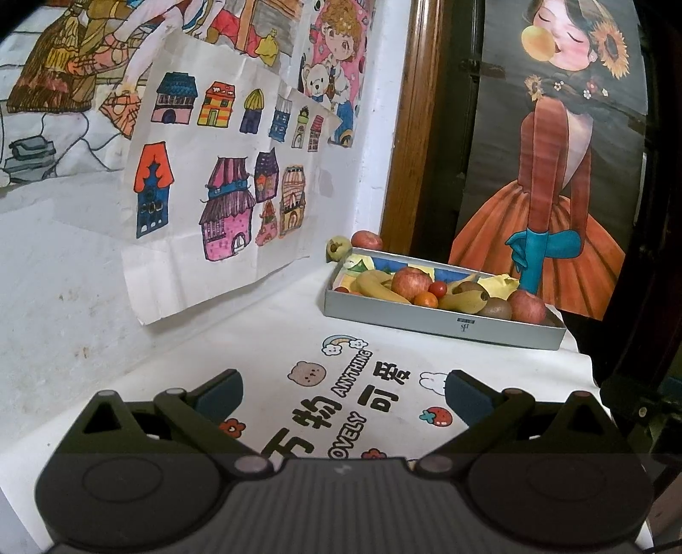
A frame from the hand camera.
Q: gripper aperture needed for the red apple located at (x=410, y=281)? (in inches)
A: Approximately 1.9 inches.
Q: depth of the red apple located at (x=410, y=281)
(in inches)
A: Approximately 17.1 inches.
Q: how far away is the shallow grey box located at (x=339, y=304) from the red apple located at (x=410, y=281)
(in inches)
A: Approximately 4.2 inches.
